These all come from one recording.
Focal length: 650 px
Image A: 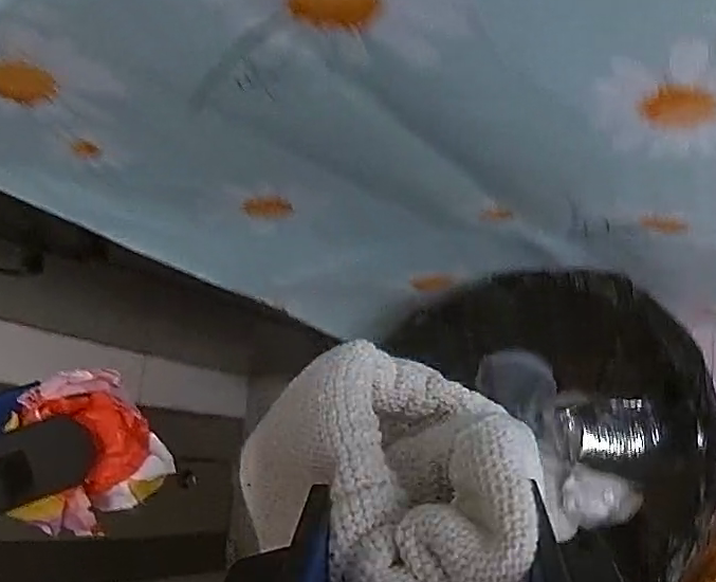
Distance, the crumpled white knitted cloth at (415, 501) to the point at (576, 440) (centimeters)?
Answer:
31.7 cm
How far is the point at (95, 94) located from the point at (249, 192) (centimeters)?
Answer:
9.6 cm
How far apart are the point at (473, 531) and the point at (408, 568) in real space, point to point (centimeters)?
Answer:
1.3 cm
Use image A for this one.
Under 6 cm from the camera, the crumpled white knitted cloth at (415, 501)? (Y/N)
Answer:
N
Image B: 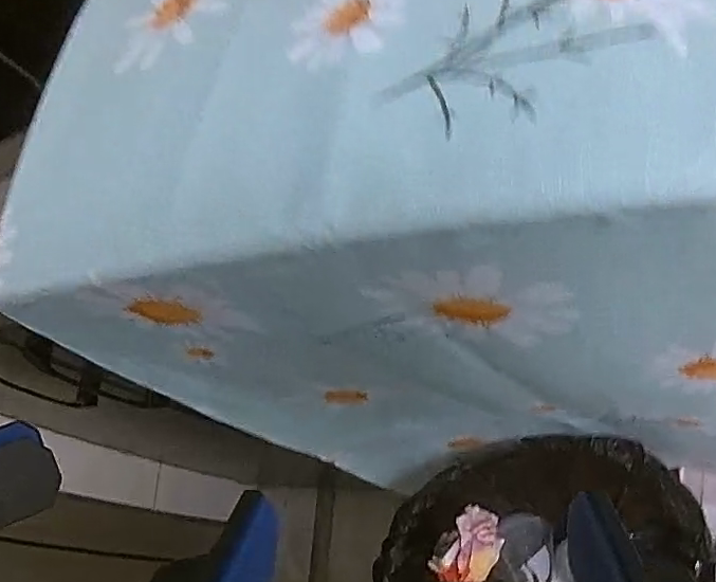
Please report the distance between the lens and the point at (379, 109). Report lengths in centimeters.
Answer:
16.3 cm
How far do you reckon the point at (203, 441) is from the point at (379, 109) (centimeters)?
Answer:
91.7 cm
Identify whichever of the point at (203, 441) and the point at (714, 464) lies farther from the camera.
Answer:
The point at (203, 441)
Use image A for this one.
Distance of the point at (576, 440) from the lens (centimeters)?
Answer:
39.4 cm
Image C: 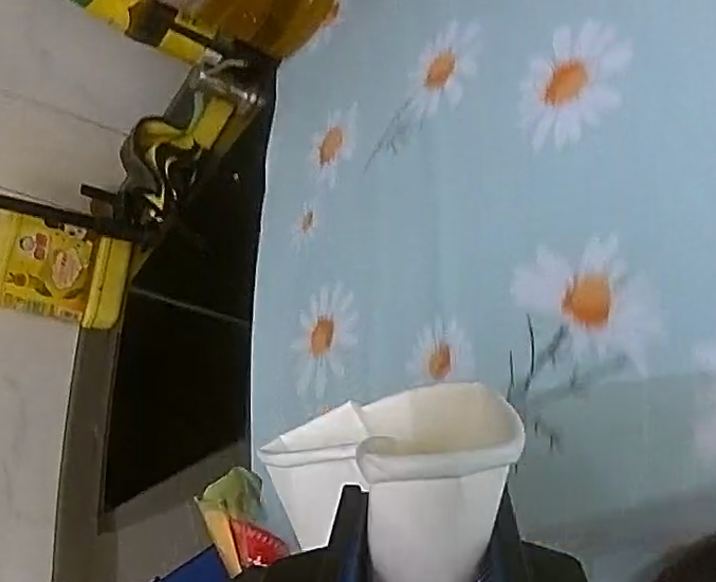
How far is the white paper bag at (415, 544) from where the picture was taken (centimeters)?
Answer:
8.9 cm
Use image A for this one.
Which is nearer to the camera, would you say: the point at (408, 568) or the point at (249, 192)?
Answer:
The point at (408, 568)
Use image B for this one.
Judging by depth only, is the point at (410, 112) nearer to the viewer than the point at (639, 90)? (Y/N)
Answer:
N
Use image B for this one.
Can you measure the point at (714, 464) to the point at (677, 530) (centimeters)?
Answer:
5.8 cm
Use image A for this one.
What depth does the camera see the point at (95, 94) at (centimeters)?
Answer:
18.7 cm
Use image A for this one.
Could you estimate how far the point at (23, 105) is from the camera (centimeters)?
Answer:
19.1 cm
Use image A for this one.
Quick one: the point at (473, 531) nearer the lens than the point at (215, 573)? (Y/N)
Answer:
Y
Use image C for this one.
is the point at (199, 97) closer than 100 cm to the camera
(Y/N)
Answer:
Y
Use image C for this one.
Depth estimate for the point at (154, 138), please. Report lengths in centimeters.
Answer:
67.9 cm
